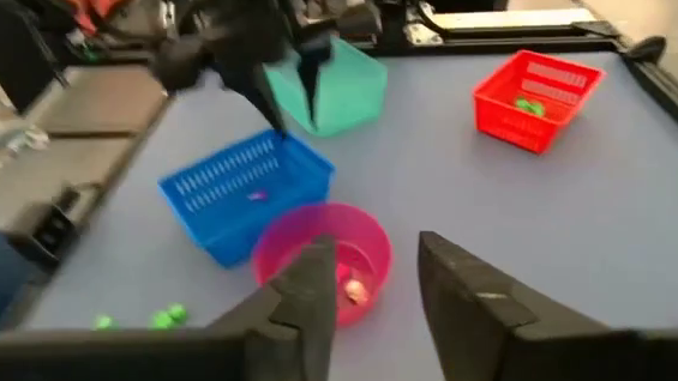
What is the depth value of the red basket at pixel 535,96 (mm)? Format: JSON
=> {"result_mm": 560}
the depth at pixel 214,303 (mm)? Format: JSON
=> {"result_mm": 357}
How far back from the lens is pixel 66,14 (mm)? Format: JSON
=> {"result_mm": 679}
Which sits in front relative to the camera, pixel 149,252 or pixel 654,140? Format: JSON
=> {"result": "pixel 149,252"}
